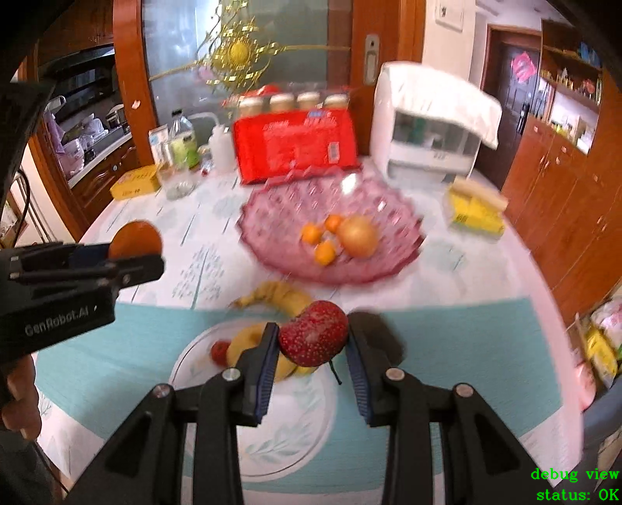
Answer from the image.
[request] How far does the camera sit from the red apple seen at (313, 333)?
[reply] 10.1 centimeters.
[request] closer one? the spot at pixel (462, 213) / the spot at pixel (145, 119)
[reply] The spot at pixel (462, 213).
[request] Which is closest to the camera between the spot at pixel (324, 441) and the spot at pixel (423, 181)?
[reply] The spot at pixel (324, 441).
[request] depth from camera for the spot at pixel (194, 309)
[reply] 30.8 centimeters.
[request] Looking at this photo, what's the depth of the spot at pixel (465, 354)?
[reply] 26.1 centimeters.
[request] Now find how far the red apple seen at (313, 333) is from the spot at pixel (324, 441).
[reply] 18.8 centimeters.
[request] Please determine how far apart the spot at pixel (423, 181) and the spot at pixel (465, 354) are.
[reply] 42.4 centimeters.
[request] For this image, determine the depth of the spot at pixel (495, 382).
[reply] 22.6 centimeters.
